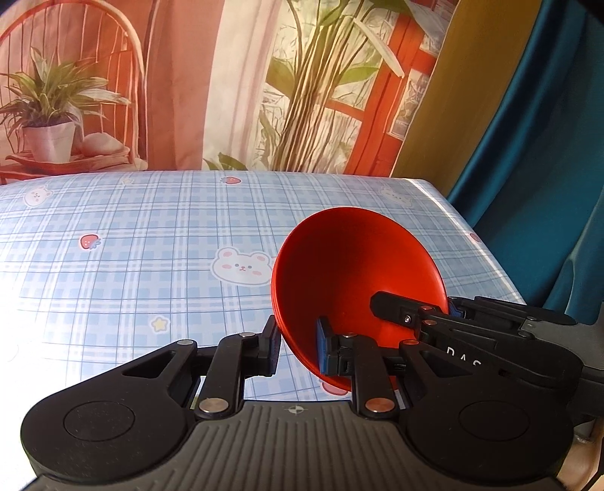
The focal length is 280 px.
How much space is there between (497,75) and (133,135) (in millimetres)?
842

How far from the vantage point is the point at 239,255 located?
31.9 cm

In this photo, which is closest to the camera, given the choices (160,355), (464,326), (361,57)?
(160,355)

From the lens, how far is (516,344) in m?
0.097

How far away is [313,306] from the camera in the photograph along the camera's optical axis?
17.7 cm

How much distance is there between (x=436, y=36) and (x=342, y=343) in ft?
1.877

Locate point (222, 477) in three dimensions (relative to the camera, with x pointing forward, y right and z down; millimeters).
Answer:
(37, -13, 40)

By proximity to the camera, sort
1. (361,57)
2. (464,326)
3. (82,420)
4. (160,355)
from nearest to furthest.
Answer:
(82,420) → (160,355) → (464,326) → (361,57)

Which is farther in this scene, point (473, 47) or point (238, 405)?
point (473, 47)

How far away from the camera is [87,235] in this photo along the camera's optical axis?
0.280m

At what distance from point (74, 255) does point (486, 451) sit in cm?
37.1

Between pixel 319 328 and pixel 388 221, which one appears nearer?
pixel 319 328

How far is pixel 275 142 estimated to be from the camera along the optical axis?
0.516 metres

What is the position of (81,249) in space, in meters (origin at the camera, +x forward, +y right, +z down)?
(0.264, -0.255, -0.006)

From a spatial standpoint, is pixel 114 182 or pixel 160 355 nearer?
pixel 160 355

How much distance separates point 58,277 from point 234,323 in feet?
0.693

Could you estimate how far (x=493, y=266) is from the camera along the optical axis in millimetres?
426

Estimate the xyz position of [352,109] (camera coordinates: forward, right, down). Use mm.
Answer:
(476, 105, -272)

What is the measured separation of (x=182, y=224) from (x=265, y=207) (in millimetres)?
118

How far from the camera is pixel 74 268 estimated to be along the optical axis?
0.801ft

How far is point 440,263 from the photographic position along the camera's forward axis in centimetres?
39.5

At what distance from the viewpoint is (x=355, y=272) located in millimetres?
200

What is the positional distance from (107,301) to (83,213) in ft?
0.518
